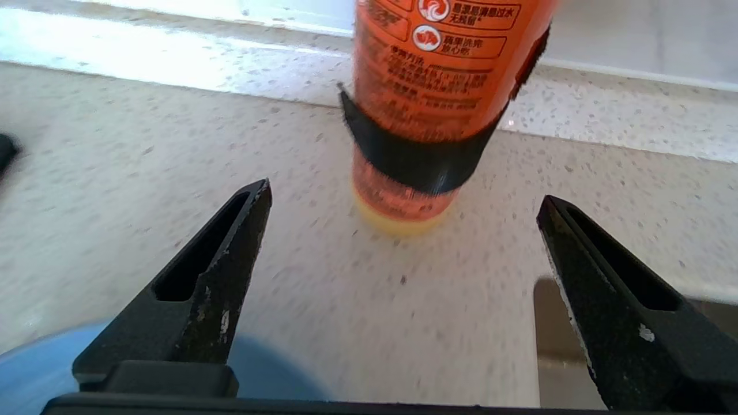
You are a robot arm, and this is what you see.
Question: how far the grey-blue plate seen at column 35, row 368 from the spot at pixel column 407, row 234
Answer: Around 0.171 m.

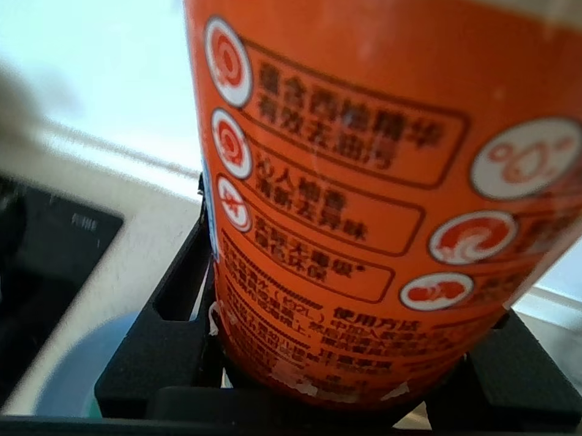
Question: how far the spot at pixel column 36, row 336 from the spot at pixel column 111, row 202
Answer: Around 0.174 m.

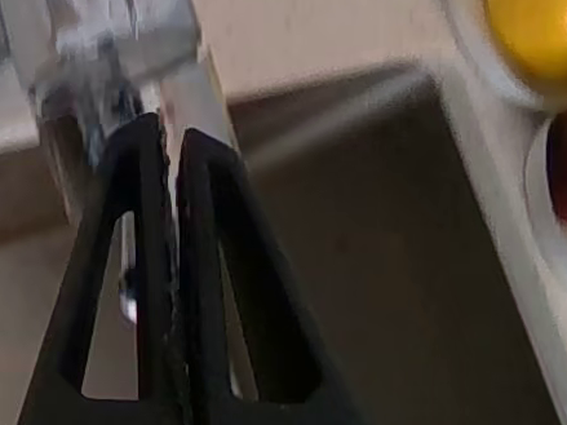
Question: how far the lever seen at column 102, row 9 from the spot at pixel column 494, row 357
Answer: Around 0.338 m.

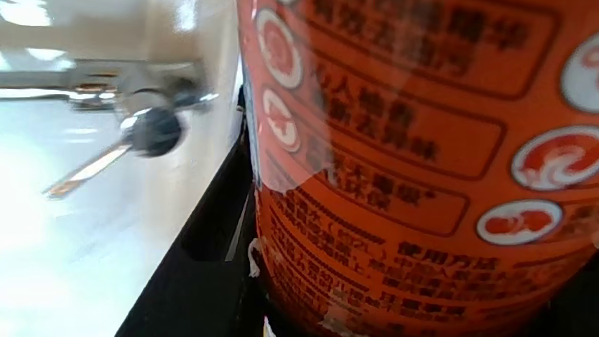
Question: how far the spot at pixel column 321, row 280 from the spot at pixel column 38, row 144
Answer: Around 0.485 m.

